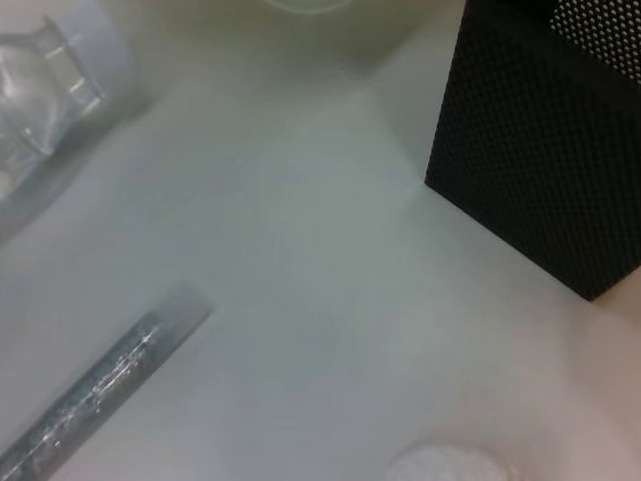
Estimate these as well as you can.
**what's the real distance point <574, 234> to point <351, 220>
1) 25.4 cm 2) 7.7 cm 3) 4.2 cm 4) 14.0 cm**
2

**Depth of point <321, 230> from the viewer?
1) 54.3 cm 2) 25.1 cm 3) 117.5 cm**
2

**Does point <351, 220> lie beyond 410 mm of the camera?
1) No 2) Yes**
1

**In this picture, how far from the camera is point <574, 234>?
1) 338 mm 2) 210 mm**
2

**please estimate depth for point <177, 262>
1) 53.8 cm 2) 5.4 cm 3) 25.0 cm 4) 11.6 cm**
3

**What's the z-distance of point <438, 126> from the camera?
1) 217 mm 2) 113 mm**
1

